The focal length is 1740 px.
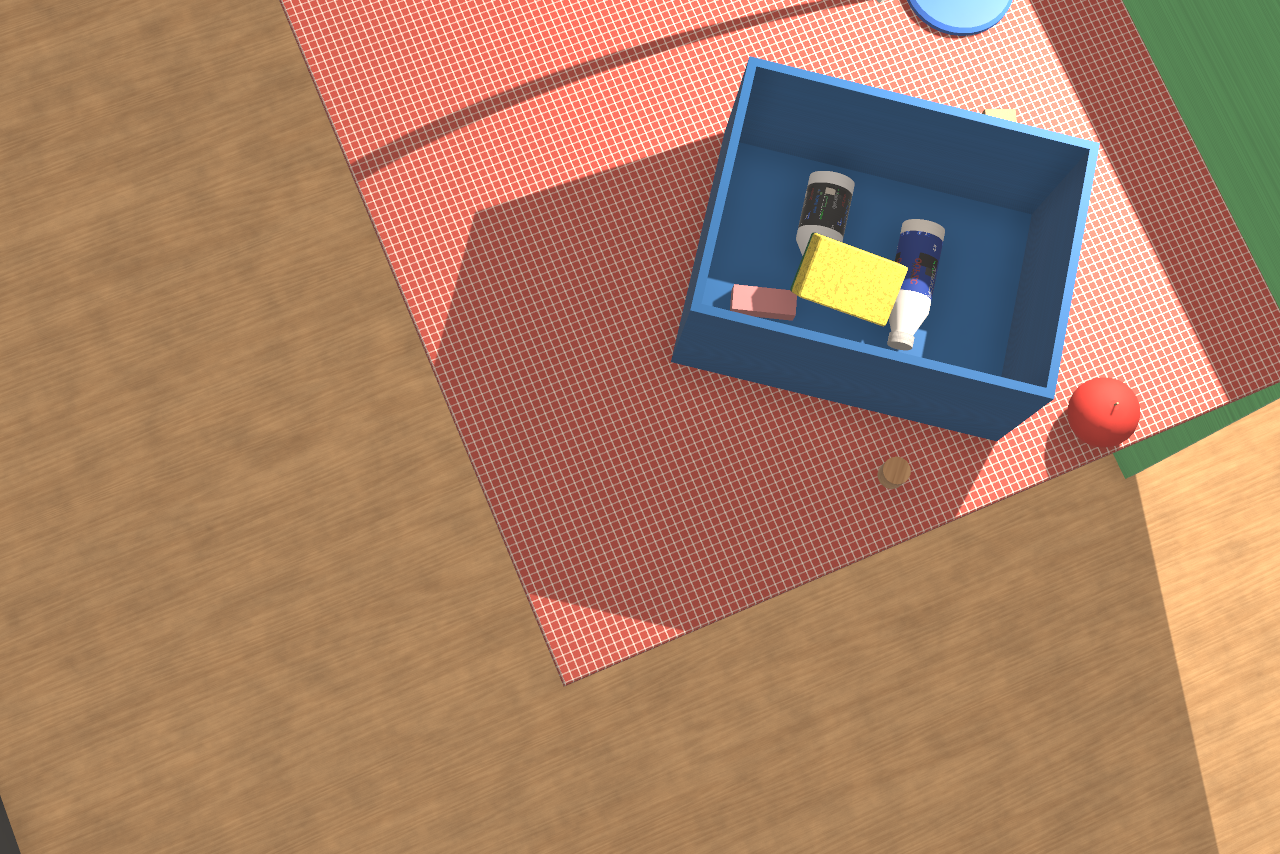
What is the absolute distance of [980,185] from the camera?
2088 millimetres

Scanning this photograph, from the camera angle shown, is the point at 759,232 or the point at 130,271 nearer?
the point at 759,232

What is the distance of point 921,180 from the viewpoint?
83.20 inches

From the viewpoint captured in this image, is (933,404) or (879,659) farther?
(879,659)

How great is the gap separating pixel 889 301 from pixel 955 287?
0.12m

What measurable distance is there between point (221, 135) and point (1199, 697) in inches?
72.66

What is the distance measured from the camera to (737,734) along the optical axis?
2.74m

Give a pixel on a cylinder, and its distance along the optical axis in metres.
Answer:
(894,472), 2.025 metres

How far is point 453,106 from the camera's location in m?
2.11

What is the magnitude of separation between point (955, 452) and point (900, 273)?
22.3 centimetres

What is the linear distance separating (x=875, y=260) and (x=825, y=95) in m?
0.20

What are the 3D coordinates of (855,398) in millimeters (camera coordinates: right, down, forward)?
(252, -33, 2034)

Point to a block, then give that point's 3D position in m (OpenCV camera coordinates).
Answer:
(763, 302), at (0.146, -0.147, 2.061)

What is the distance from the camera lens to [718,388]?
206.2 centimetres

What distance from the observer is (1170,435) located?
2661 millimetres

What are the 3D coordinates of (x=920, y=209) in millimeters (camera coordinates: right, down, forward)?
(342, -266, 2127)

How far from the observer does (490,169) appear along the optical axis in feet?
6.88

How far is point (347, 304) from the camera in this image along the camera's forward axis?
2.84 m
